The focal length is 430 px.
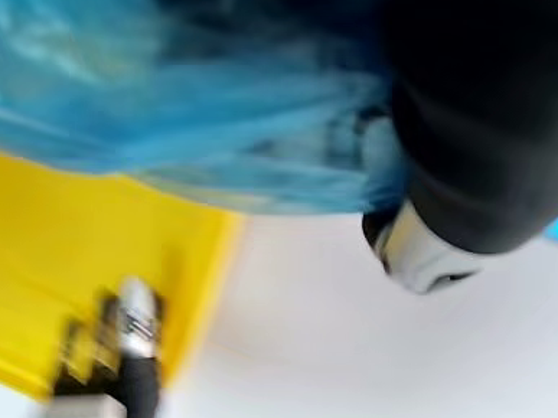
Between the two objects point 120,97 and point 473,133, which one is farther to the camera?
point 120,97

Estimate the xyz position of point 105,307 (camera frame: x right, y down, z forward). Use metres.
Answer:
(-0.119, 0.071, 0.334)

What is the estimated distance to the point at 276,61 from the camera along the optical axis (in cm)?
8.4

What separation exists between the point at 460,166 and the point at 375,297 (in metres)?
0.297

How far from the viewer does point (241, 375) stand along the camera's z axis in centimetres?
39.6

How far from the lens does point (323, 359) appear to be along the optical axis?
1.228 feet

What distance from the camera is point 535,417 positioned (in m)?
0.344

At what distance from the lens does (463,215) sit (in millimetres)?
75

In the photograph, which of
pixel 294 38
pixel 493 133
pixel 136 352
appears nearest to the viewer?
pixel 493 133

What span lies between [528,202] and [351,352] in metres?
0.326

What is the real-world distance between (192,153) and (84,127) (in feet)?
0.069

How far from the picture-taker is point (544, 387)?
33.5 cm

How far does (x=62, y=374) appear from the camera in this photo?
1.019 feet

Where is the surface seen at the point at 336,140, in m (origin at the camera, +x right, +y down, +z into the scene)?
(0.013, -0.016, 0.100)

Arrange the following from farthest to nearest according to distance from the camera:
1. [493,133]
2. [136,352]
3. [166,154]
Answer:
[136,352] > [166,154] > [493,133]

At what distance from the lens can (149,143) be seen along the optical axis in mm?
101

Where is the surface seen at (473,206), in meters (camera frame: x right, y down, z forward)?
(0.034, -0.001, 0.071)

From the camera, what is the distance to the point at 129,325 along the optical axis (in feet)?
1.017

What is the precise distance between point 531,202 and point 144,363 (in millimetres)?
282

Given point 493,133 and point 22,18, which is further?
point 22,18

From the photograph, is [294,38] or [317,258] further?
[317,258]

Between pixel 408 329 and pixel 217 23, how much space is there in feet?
1.056

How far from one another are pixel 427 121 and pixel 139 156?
0.064m
